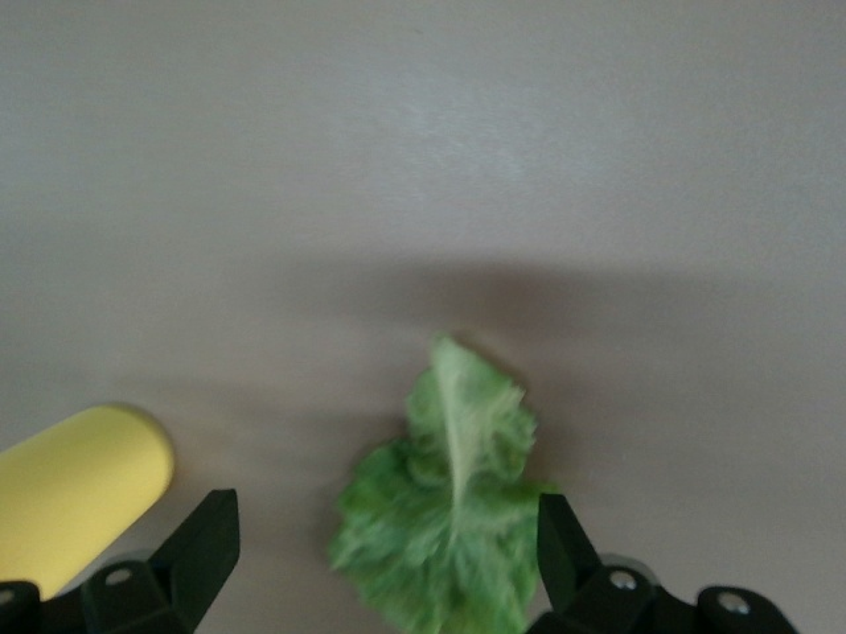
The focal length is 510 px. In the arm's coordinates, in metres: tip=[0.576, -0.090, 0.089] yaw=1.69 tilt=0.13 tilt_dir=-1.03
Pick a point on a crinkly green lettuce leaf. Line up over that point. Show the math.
Crinkly green lettuce leaf: pixel (432, 542)
Going straight down, the gripper lands at: (422, 416)
Gap right in the image ≈ 0.005 m
Gap up in the image ≈ -0.063 m
Image right, in the arm's axes = (cos(yaw), sin(yaw)) = (cos(1.69), sin(1.69)) = (-0.119, 0.993)
Image up, in the arm's axes = (-sin(yaw), cos(yaw)) = (-0.993, -0.119)
Move = gap right * image right + gap up * image up = 0.005 * (-0.119, 0.993) + (-0.063) * (-0.993, -0.119) = (0.062, 0.012) m
Goal = tip + move = (0.576, -0.090) + (0.062, 0.012) = (0.638, -0.078) m
Length of the move = sqrt(0.062^2 + 0.012^2) = 0.063 m
Lined up before moving (within 0.02 m)? 0.063 >= 0.02, so no
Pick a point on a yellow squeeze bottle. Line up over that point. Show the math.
Yellow squeeze bottle: pixel (83, 478)
Going straight down, the gripper lands at: (422, 416)
Gap right in the image ≈ -0.148 m
Gap up in the image ≈ -0.020 m
Image right, in the arm's axes = (cos(yaw), sin(yaw)) = (cos(1.69), sin(1.69)) = (-0.119, 0.993)
Image up, in the arm's axes = (-sin(yaw), cos(yaw)) = (-0.993, -0.119)
Move = gap right * image right + gap up * image up = -0.148 * (-0.119, 0.993) + (-0.020) * (-0.993, -0.119) = (0.037, -0.145) m
Goal = tip + move = (0.576, -0.090) + (0.037, -0.145) = (0.613, -0.235) m
Length of the move = sqrt(0.037^2 + (-0.145)^2) = 0.150 m
Lined up before moving (within 0.02 m)? 0.150 >= 0.02, so no
